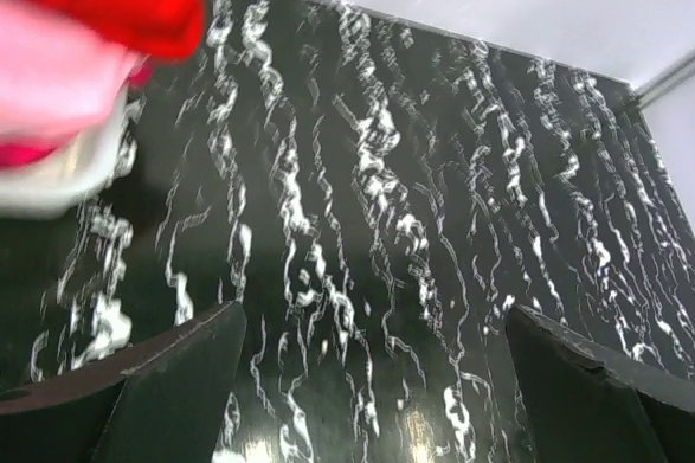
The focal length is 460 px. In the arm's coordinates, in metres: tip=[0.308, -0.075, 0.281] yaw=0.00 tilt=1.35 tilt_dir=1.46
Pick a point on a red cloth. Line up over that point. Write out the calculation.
Red cloth: at (143, 5)
Spot straight below the gripper: (233, 411)
Offset right in the image ≈ -0.109 m
Offset up in the image ≈ 0.194 m
Image right, in the arm's axes = (cos(yaw), sin(yaw)) = (cos(0.00), sin(0.00)) = (1.000, 0.000)
Image up, in the arm's axes = (-sin(yaw), cos(yaw)) = (0.000, 1.000)
Move = offset right * image right + offset up * image up = -0.109 * (1.000, 0.000) + 0.194 * (0.000, 1.000) = (-0.109, 0.194) m
Target = tip + move = (0.308, -0.075) + (-0.109, 0.194) = (0.199, 0.119) m
Distance to move = sqrt((-0.109)^2 + 0.194^2) = 0.223 m
Lined up before the move (within 0.02 m)? 0.223 >= 0.02, so no
